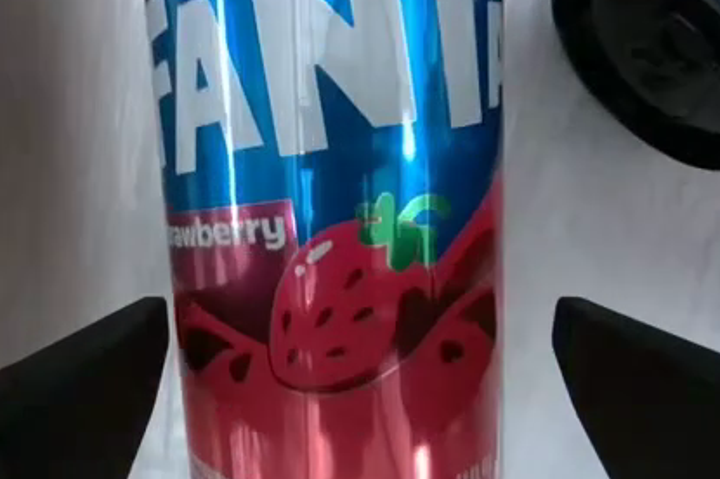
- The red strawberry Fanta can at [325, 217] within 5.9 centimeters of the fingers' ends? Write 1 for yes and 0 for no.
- 1
